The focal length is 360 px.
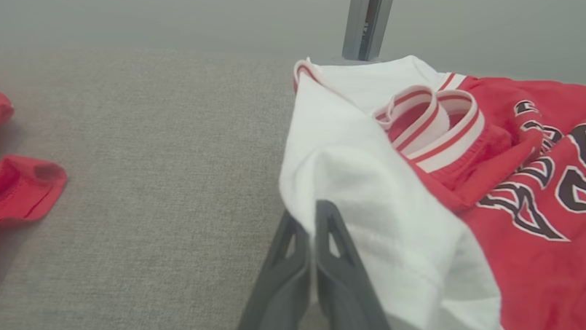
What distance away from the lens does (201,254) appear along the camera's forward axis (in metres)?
0.18

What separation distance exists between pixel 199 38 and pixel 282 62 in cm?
35.7

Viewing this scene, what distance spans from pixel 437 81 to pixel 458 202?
0.608ft

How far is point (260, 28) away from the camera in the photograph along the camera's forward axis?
0.64 metres

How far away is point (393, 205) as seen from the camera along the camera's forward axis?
9.8 centimetres

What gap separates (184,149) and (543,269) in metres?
0.21

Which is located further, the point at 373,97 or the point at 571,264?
the point at 373,97

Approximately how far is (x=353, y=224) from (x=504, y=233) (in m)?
0.13

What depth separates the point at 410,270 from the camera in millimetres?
93

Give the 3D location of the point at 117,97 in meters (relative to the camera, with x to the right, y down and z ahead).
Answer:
(-0.134, -0.052, 0.285)

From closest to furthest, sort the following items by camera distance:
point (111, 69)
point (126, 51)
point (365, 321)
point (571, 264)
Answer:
point (365, 321) → point (571, 264) → point (111, 69) → point (126, 51)

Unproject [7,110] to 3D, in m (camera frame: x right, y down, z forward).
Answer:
(-0.173, -0.033, 0.227)

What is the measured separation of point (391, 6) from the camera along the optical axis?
24.23 inches

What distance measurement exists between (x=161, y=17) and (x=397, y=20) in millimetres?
409

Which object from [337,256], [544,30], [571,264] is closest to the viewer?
[337,256]

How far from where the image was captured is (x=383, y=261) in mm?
96

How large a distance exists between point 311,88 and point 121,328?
0.13 m

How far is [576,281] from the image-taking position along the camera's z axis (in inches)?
5.87

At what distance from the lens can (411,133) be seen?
21.1 centimetres

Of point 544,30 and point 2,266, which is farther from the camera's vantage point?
point 544,30

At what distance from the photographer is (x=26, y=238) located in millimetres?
181

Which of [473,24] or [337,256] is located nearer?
[337,256]

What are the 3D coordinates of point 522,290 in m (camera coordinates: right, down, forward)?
(0.107, 0.059, 0.157)
